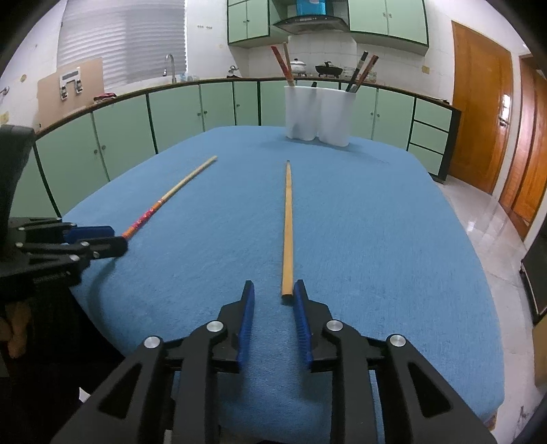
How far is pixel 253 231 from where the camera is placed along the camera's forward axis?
7.28 inches

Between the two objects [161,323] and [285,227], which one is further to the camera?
[285,227]

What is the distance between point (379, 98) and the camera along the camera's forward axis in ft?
4.74

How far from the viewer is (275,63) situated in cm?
214.0

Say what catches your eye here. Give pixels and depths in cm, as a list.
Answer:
- plain wooden chopstick [288,231]: 17.9 cm

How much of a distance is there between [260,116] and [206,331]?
255.4cm

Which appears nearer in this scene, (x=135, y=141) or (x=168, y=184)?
(x=168, y=184)

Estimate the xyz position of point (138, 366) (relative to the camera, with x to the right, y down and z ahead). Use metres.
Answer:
(-0.047, 0.046, 0.050)

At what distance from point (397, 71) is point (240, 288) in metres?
2.65

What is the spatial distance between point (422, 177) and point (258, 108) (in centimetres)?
231.8

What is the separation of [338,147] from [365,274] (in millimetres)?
335

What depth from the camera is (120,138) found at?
1016mm

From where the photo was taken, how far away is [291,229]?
183mm

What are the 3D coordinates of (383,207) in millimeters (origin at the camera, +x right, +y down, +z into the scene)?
(125, -29, 217)

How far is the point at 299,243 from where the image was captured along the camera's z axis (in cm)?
17.3

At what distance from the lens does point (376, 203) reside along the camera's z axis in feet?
0.73

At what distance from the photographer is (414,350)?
0.184 feet

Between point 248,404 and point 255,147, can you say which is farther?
point 255,147
